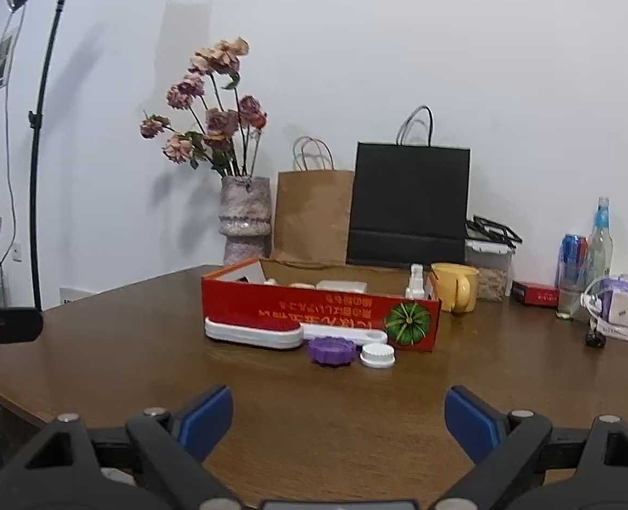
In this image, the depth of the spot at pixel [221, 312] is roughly 55.6 cm.
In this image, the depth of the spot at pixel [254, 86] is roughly 105.9 cm.
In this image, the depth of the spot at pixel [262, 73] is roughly 104.7 cm.
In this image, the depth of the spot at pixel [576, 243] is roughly 78.1 cm.
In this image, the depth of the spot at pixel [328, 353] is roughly 44.3 cm.
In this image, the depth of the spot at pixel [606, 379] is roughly 39.7 cm.
